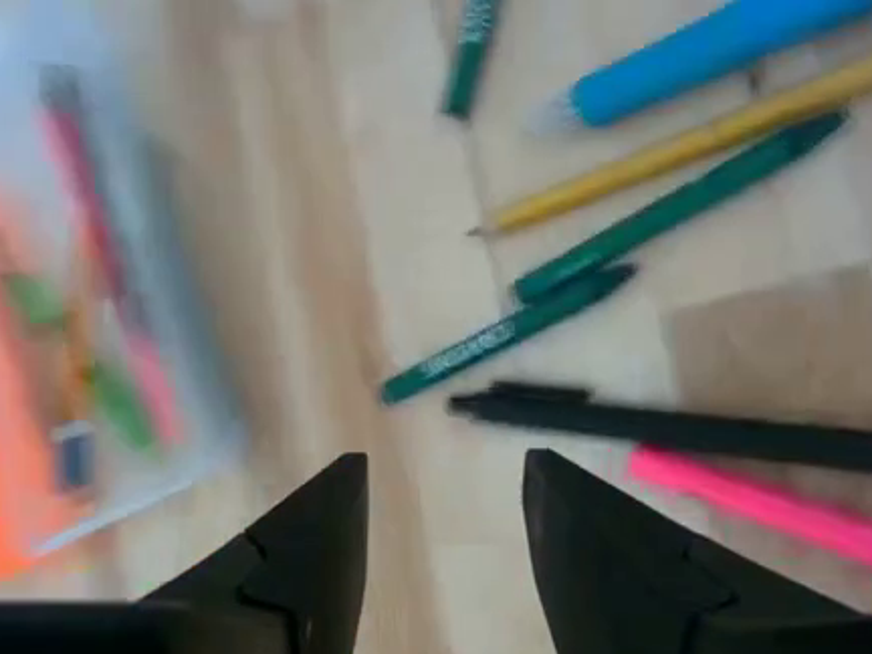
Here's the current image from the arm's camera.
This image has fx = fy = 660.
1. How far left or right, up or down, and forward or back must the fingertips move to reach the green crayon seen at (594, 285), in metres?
0.045 m right; 0.017 m up; 0.077 m forward
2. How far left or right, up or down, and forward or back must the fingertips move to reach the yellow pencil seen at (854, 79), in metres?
0.091 m right; 0.067 m up; 0.058 m forward
